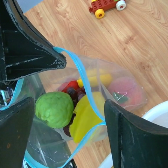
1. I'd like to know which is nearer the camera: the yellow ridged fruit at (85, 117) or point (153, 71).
yellow ridged fruit at (85, 117)
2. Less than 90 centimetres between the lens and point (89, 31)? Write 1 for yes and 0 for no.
1
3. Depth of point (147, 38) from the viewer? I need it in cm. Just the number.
41.0
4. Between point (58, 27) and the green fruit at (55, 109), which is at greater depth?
point (58, 27)
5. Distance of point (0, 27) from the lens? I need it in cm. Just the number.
11.8
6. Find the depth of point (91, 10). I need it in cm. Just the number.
45.7
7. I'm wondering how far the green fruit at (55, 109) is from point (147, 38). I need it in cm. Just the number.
31.4
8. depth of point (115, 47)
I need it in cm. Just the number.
42.6
